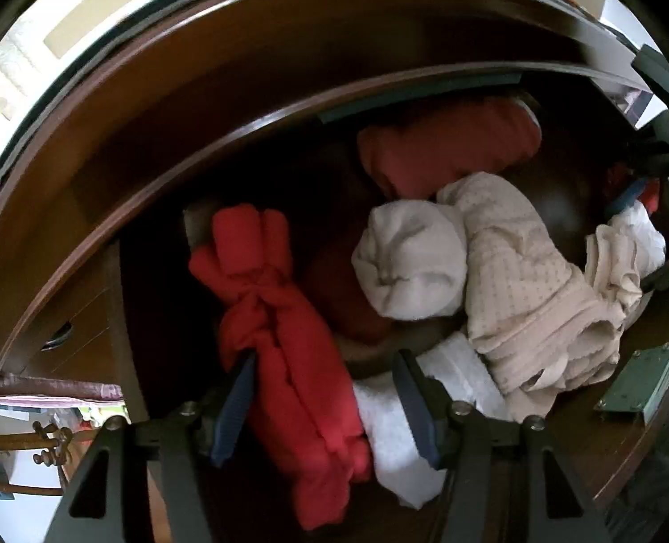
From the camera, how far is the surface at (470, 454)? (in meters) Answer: It's about 0.052 m away.
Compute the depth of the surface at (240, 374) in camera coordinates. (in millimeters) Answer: Around 103 mm.
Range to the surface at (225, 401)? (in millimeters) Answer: That's 83 mm.
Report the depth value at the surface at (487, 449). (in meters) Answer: It's roughly 0.052 m from the lens.
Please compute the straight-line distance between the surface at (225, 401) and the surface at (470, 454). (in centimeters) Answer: Around 8.0 cm.
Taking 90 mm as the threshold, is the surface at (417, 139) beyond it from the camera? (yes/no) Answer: Yes.
